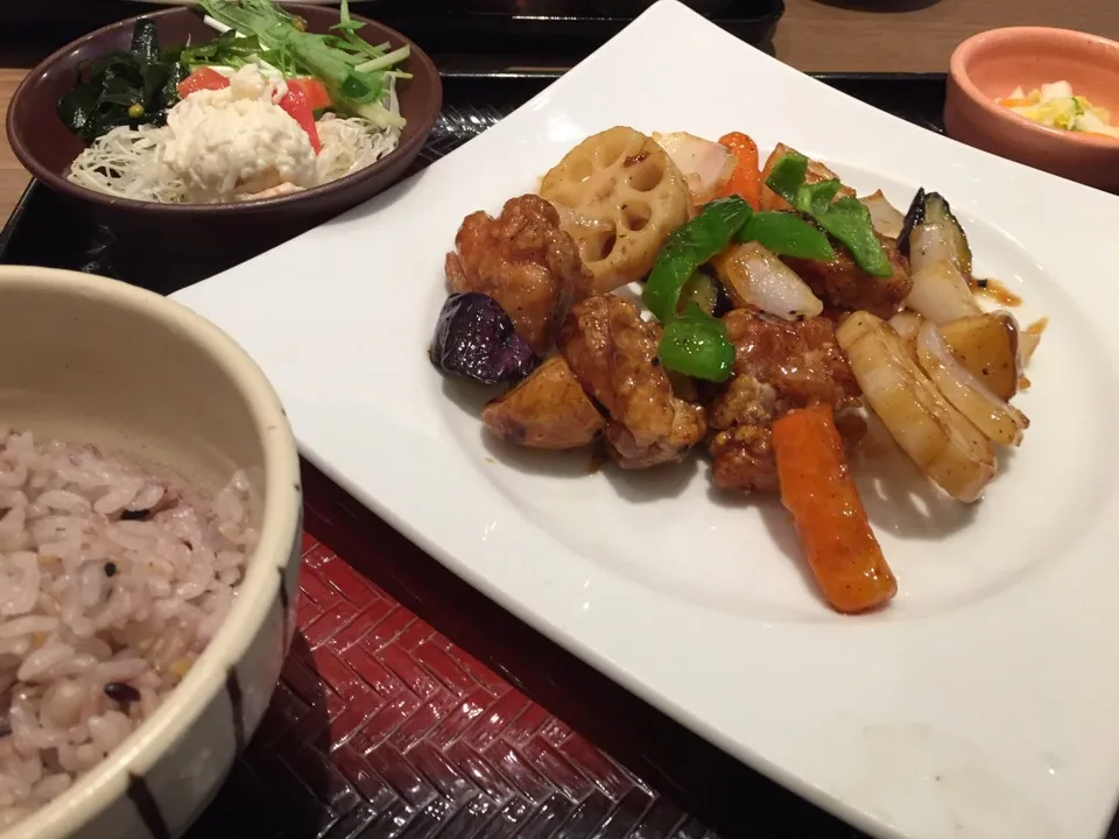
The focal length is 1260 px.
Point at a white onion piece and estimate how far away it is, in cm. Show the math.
Position in the image: (915, 409)
Edges: (845, 321), (980, 491)
Size in the image = √((980 - 845)² + (491 - 321)²) = 217 px
Physical size ≈ 6.0 cm
Distance from the camera = focal length × physical size / size in the image = 1260 × 6.0 / 217 = 34.8 cm
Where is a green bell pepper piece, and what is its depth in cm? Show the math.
Position in the image: (831, 212)
Edges: (776, 161), (893, 270)
Size in the image = √((893 - 776)² + (270 - 161)²) = 160 px
Physical size ≈ 5.1 cm
Distance from the camera = focal length × physical size / size in the image = 1260 × 5.1 / 160 = 40.2 cm
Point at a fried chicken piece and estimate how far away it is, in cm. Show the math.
Position in the image: (773, 393)
Edges: (717, 486), (817, 318)
Size in the image = √((817 - 717)² + (486 - 318)²) = 196 px
Physical size ≈ 5.6 cm
Distance from the camera = focal length × physical size / size in the image = 1260 × 5.6 / 196 = 36.0 cm
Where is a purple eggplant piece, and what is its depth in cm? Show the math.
Position in the image: (479, 342)
Edges: (440, 314), (528, 373)
Size in the image = √((528 - 440)² + (373 - 314)²) = 106 px
Physical size ≈ 3.1 cm
Distance from the camera = focal length × physical size / size in the image = 1260 × 3.1 / 106 = 36.8 cm
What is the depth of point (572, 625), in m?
0.300
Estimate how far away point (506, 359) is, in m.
0.362
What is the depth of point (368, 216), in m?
0.401
